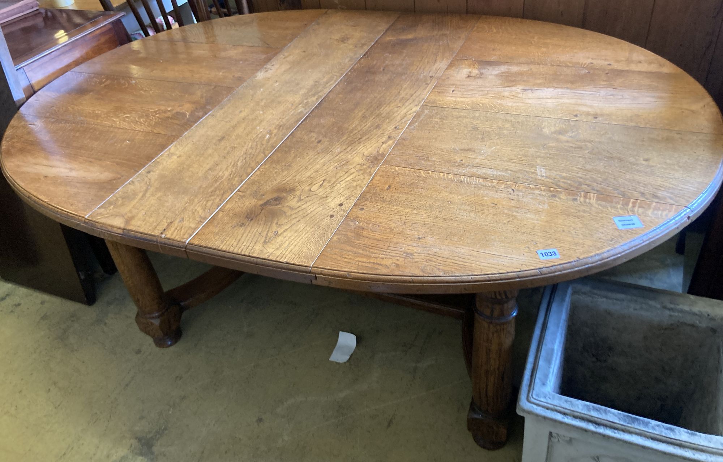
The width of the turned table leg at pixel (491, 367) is 12 centimeters.
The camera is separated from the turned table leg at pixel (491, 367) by 237 centimeters.
